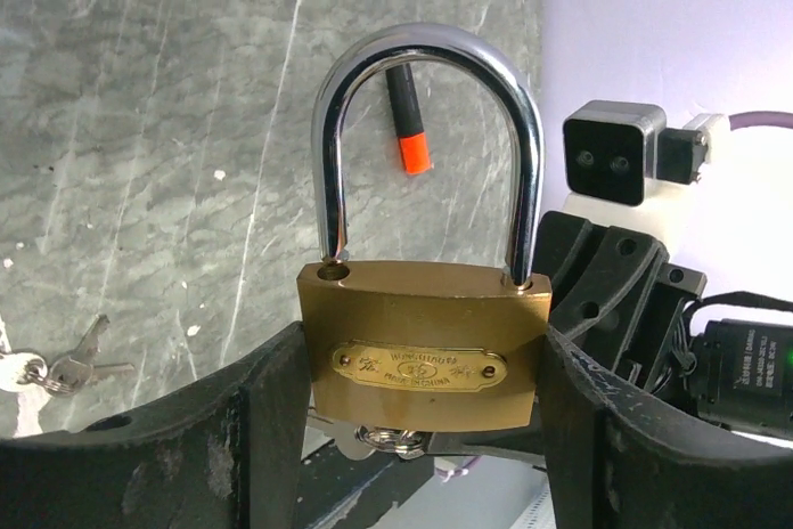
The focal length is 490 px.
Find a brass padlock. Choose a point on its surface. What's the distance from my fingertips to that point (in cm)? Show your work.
Where the fingertips would meet: at (429, 334), depth ~ 14.9 cm
Brass padlock: at (425, 330), depth ~ 12.7 cm
Ahead = object depth - fingertip depth = 12.7 - 14.9 = -2.2 cm
Right of the fingertips ~ 0.0 cm
Down from the fingertips ~ -0.4 cm
Total distance = sqrt(ahead**2 + right**2 + down**2) = sqrt((-2.2)**2 + 0.0**2 + (-0.4)**2) = 2.2 cm
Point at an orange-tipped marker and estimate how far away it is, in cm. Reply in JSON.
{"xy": [406, 111], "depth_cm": 41.2}
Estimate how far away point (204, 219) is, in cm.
29.0
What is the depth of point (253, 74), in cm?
30.3
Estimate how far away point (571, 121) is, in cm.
22.9
